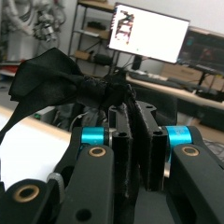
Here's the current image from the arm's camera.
From point column 188, row 157, how far is point column 8, row 11 (m)? Roughly is fine. 2.8 meters
please estimate depth for point column 113, row 28
[m] Roughly is fine. 1.6 meters
Tell me the distance from the camera to point column 8, row 11. [m] Roughly is fine. 2.3 meters
Estimate how far point column 151, row 58 lies from point column 6, row 62 in the physical scene. [m] Roughly is fine. 2.0 meters
Find the distance between point column 78, row 28 and the camera. [m] Roughly is fine. 3.2 meters
Of the two, point column 188, row 157 and point column 151, row 58, which is closest to the camera? Point column 188, row 157
Give me the range from the camera to point column 6, row 62. [m] Roughly is fine. 2.7 meters
